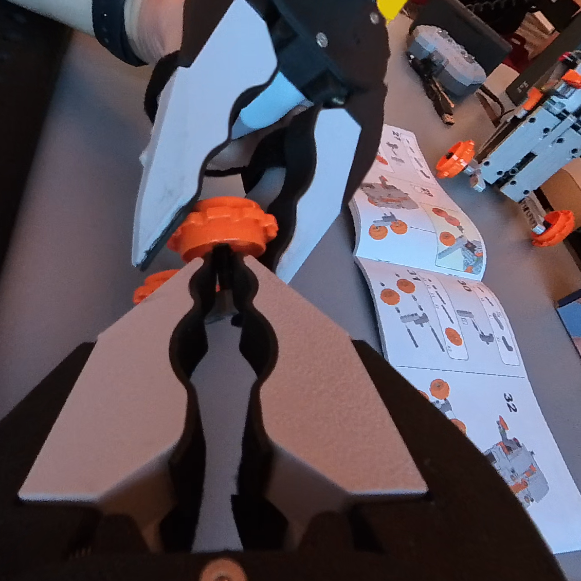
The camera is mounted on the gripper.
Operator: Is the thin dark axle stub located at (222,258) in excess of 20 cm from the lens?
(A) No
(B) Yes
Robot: (A)
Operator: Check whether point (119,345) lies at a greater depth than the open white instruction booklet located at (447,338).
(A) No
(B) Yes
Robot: (A)
